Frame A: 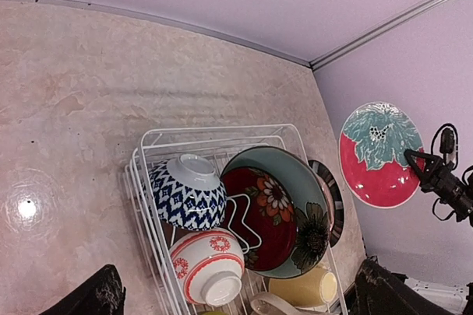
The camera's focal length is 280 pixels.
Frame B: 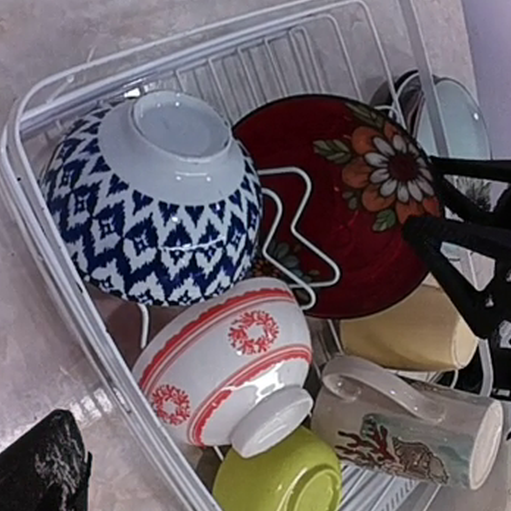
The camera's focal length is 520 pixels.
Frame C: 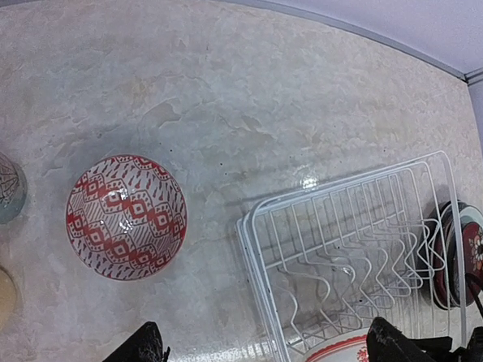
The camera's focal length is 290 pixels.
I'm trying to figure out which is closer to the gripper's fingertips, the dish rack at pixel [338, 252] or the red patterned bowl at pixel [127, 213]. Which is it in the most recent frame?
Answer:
The red patterned bowl.
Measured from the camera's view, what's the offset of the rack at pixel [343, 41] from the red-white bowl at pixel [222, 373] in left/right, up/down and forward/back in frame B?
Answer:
Right: 0.080 m, up: 0.228 m, forward: 0.265 m.
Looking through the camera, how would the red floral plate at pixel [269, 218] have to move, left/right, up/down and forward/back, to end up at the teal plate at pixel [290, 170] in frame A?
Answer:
Right: 0.024 m, up: 0.068 m, back: 0.018 m.
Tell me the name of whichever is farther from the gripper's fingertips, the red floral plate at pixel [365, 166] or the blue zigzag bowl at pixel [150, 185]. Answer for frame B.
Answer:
The red floral plate.
